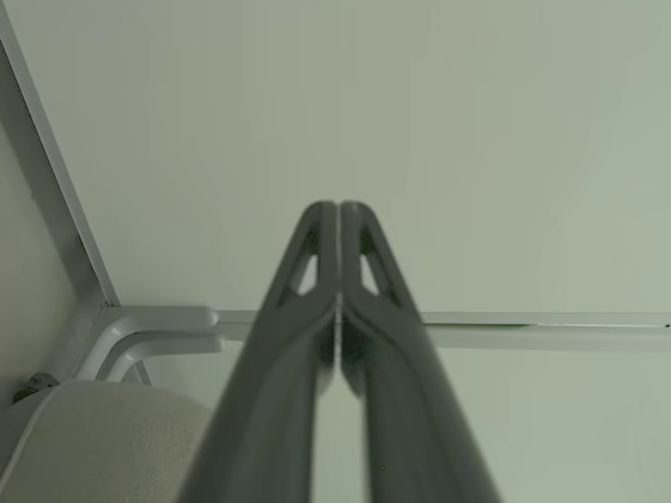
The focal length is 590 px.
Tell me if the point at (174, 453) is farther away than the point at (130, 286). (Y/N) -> N
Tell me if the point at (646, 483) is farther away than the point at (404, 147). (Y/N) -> Y
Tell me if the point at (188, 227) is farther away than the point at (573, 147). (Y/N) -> Y
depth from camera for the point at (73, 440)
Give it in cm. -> 73.6
